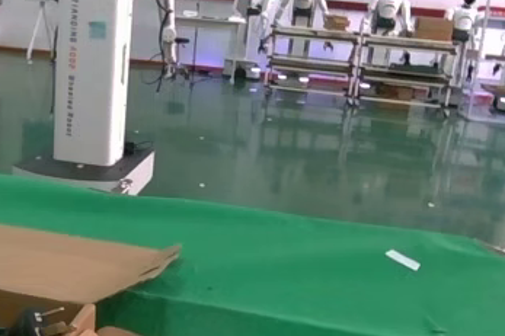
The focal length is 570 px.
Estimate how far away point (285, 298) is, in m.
0.56
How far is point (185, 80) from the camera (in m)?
6.37
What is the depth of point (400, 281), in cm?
61.0
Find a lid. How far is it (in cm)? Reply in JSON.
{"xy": [31, 262], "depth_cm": 56.3}
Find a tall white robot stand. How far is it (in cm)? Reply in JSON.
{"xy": [89, 156], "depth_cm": 266.5}
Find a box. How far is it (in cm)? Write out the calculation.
Position in the image: (428, 26)
Edge pixels: (416, 27), (451, 30)
Apparent span = √((451 − 416)² + (30 − 27)²) = 35 px
Actual span ≈ 33.9 cm
Depth = focal length × actual span / apparent span = 570 × 33.9 / 35 = 552.1 cm
